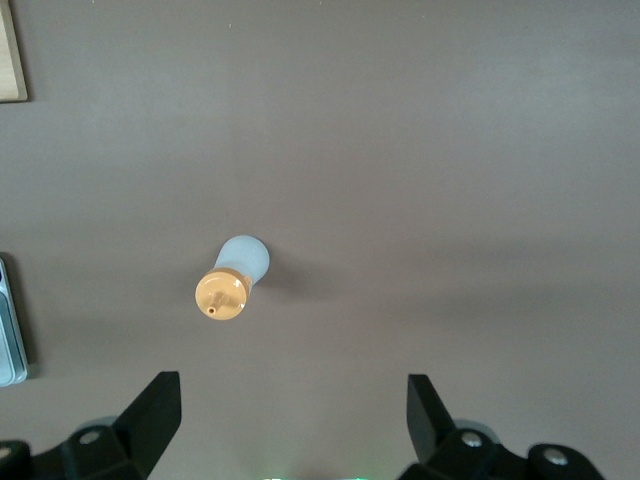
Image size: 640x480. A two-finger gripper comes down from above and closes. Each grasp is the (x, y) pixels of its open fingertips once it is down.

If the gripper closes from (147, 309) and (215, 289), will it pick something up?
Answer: No

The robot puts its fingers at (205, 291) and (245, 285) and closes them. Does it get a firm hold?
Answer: No

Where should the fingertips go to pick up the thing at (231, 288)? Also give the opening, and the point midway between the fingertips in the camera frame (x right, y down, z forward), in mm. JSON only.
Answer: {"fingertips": [[199, 267], [254, 308]], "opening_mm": 74, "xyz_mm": [-104, 51, 421]}

